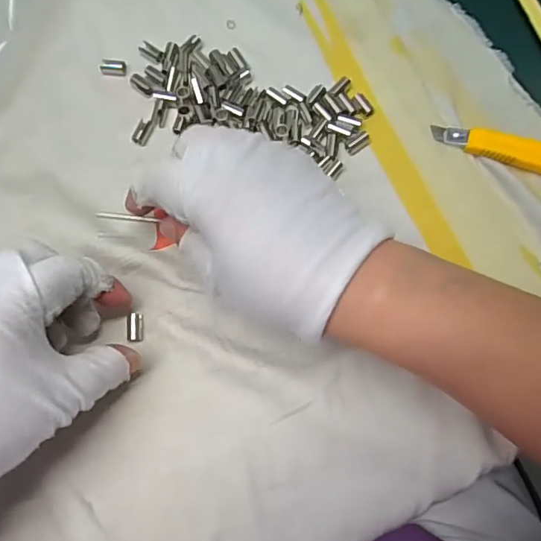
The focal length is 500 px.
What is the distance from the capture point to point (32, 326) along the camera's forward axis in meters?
0.216

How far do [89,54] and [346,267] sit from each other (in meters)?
0.233

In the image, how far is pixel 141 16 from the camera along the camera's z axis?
1.100 feet

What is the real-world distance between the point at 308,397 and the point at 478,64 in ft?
0.765

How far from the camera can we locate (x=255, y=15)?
0.332 meters

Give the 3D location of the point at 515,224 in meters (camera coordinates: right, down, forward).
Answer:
(0.142, -0.026, 0.287)

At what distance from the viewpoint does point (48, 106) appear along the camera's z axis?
1.060 feet

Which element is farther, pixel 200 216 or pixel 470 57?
pixel 470 57

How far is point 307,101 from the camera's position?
311mm

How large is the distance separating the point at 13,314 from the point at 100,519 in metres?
0.118

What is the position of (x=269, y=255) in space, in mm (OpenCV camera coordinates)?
(0, -6, 214)

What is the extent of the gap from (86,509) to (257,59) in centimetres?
27.5

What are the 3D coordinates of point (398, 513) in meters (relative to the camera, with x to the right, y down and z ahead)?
(0.066, 0.125, 0.251)

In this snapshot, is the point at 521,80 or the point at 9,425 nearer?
the point at 9,425

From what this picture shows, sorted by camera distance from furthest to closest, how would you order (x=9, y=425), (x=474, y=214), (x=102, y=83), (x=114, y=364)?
(x=102, y=83)
(x=474, y=214)
(x=114, y=364)
(x=9, y=425)

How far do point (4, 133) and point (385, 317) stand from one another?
25.7 cm

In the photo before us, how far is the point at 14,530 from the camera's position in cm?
25.5

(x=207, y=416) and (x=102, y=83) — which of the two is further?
(x=102, y=83)

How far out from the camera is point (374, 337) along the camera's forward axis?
0.699ft

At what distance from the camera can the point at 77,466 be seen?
0.859 ft

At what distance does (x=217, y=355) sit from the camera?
0.889 feet

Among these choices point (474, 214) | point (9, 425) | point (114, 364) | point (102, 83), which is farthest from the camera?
point (102, 83)
